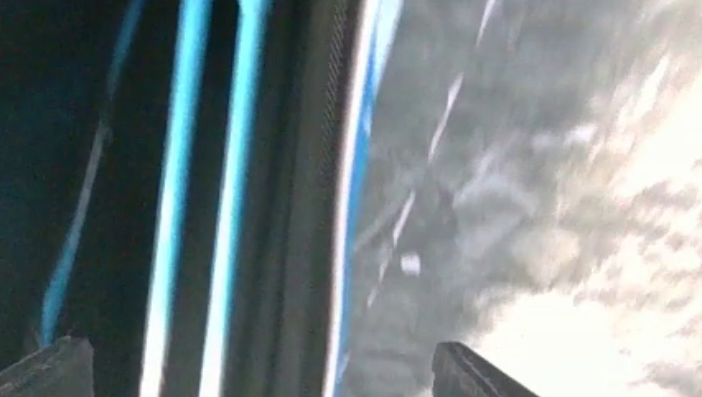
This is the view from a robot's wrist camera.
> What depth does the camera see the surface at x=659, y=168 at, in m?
0.208 m
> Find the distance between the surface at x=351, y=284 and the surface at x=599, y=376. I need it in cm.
8.5 cm
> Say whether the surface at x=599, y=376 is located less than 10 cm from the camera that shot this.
no
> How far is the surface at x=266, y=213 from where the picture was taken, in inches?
8.3 in
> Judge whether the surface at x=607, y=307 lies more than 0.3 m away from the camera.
no
